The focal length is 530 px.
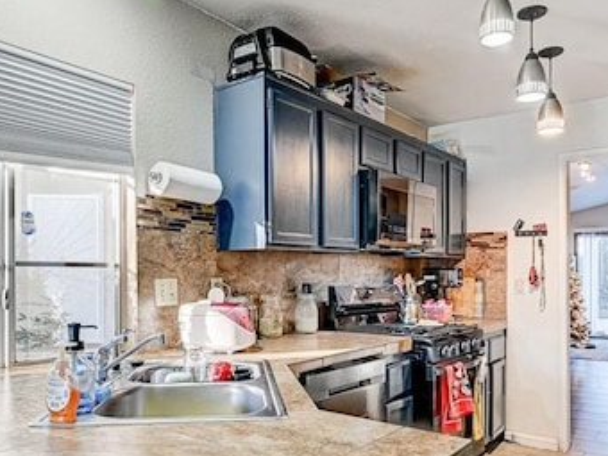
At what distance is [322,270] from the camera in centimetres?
341

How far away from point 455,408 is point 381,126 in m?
1.73

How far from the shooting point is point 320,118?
288 centimetres

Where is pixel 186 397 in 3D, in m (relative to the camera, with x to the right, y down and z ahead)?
(-0.37, 0.54, 1.65)

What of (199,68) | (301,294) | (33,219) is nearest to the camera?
(33,219)

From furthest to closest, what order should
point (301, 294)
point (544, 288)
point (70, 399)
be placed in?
point (544, 288)
point (301, 294)
point (70, 399)

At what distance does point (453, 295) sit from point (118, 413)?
3.36 metres

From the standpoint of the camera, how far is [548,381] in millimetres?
3851

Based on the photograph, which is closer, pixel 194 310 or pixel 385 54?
pixel 194 310

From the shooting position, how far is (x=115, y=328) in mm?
2190

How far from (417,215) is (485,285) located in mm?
1113

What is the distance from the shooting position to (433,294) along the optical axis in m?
4.27

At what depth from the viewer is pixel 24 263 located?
6.52ft

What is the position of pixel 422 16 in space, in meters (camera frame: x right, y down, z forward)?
(0.59, -1.03, 2.73)

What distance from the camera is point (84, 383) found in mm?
1308

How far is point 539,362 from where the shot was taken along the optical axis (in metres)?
3.91

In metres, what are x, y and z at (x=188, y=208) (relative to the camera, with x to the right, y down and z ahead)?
(-0.54, -0.08, 2.51)

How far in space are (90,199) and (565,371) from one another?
135 inches

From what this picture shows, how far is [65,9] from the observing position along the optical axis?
2.11m

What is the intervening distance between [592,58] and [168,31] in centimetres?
239

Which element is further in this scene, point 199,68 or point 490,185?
point 490,185

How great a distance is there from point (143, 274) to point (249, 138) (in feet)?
2.66

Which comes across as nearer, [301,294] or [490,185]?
[301,294]
